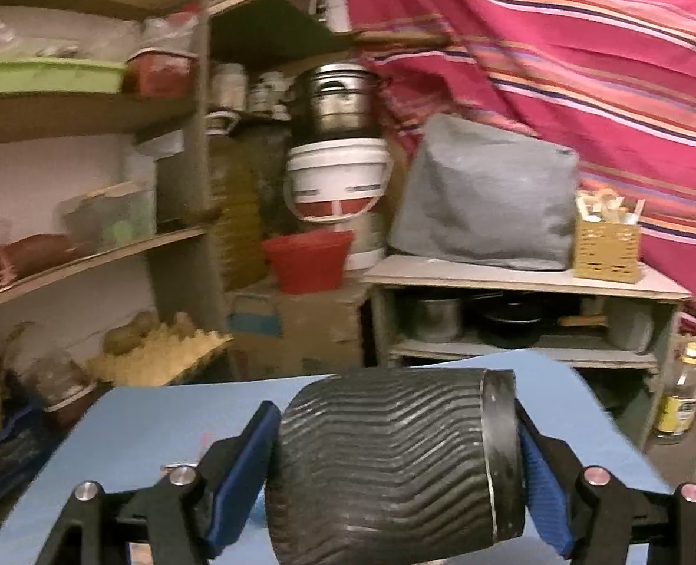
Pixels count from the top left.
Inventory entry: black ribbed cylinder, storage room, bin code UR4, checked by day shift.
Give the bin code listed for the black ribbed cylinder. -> The bin code listed for the black ribbed cylinder is UR4.
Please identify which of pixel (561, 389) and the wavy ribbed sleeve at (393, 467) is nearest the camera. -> the wavy ribbed sleeve at (393, 467)
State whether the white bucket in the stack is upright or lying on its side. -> upright
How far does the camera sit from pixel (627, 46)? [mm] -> 701 millimeters
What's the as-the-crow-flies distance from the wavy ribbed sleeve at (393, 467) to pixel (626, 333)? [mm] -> 929 millimeters
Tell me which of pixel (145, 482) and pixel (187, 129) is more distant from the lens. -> pixel (187, 129)
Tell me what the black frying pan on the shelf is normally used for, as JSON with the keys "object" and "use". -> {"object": "frying pan", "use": "frying or cooking food"}
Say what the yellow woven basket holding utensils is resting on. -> the top of the small shelf unit
